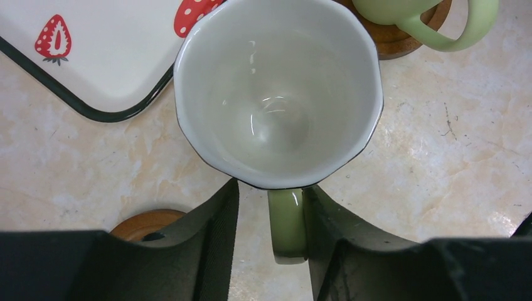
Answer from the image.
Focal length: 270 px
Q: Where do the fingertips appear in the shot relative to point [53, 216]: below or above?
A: Above.
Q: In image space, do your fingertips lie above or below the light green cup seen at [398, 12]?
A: Below.
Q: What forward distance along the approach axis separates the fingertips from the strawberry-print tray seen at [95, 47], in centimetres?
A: 13.5 cm.
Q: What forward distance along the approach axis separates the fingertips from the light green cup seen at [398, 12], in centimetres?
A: 11.7 cm.
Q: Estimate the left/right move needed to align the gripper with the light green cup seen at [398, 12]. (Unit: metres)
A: 0.091 m right.
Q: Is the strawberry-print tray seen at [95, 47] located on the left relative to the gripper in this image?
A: Yes.
